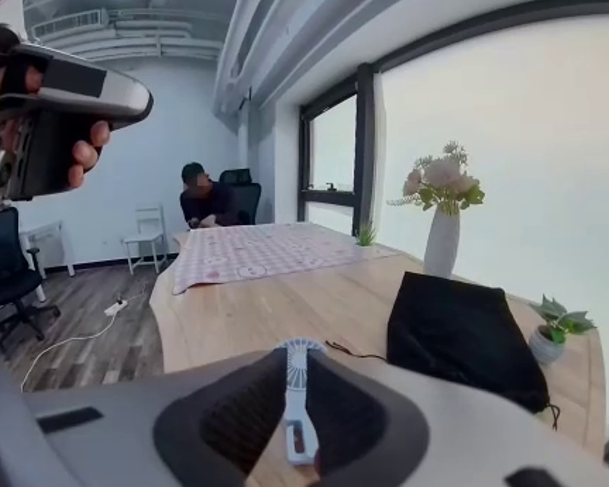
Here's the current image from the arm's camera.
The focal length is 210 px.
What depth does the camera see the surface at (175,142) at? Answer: The surface at (175,142) sits about 2373 millimetres away.
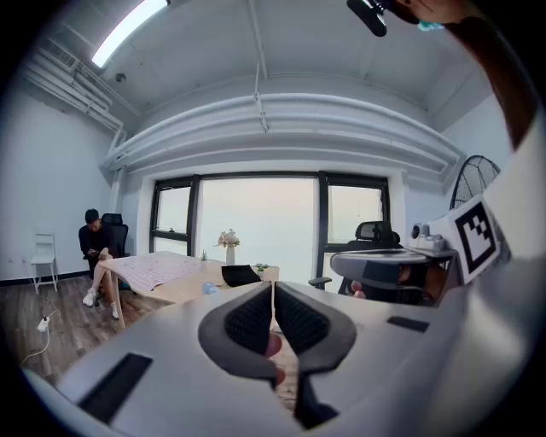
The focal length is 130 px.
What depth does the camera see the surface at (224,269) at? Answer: The surface at (224,269) sits about 959 millimetres away.
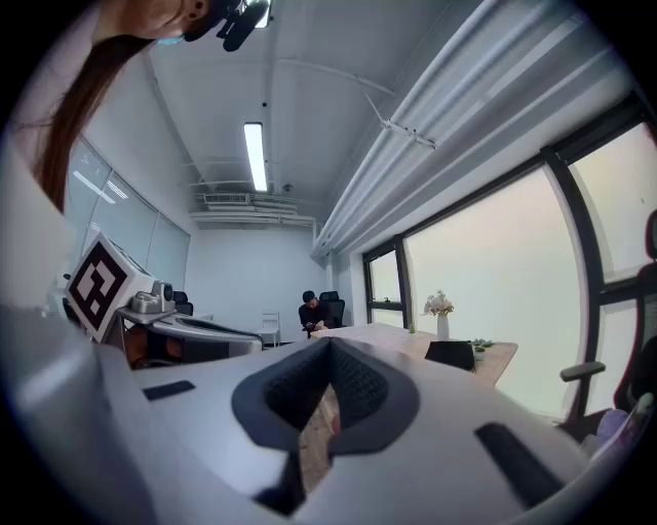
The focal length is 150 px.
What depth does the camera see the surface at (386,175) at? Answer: The surface at (386,175) sits about 1139 millimetres away.
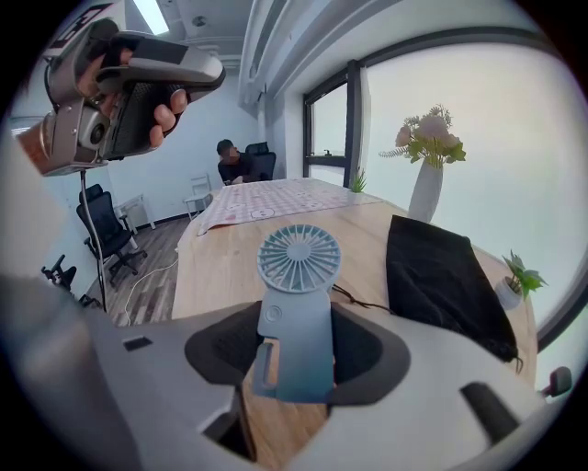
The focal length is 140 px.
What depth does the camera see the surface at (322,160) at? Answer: The surface at (322,160) sits about 1506 millimetres away.
